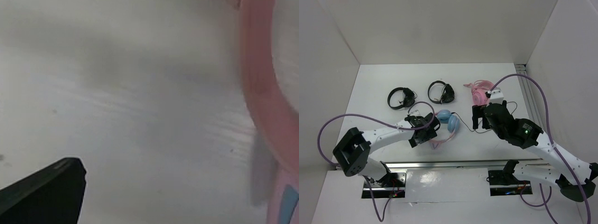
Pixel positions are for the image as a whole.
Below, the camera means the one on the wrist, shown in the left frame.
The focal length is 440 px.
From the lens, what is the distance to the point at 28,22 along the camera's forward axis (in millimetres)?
187

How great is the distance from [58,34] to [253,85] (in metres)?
0.08

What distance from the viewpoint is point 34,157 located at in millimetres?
213

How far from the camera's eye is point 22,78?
197 mm

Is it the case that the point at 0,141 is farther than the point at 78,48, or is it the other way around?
the point at 0,141

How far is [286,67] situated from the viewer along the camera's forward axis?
18.8 centimetres

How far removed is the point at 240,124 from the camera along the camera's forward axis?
20.1 centimetres

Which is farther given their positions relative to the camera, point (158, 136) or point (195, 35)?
point (158, 136)

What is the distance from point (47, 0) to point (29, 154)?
0.235 feet

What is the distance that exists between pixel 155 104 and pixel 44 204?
0.09 m

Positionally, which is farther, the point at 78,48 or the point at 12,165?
the point at 12,165

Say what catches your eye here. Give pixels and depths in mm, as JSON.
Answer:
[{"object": "headband", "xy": [263, 73], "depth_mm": 165}]

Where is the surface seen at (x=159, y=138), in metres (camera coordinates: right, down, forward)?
(0.005, 0.012, 0.206)

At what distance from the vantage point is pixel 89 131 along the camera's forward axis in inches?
8.10

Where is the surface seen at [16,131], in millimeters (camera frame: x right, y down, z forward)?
(-59, 9, 207)

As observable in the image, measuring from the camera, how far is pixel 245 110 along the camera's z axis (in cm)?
19.8

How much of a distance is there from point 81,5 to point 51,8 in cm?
1.2

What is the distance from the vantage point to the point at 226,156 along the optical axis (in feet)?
0.68
